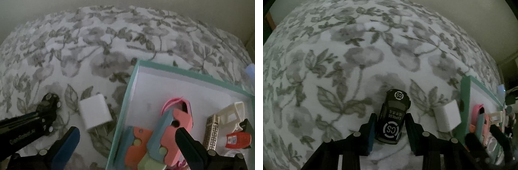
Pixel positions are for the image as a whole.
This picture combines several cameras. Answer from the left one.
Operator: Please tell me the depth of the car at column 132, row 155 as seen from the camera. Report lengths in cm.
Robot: 13.0 centimetres.
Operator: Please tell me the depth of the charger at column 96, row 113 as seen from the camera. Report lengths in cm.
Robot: 15.2 centimetres.
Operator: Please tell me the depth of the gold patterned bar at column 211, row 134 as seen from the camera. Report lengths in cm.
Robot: 13.4 centimetres.
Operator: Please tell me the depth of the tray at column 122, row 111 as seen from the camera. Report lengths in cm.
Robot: 14.9 centimetres.
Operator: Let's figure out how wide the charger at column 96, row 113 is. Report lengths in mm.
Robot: Just about 39 millimetres.
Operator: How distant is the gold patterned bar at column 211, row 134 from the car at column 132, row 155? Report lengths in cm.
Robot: ~12.0 centimetres
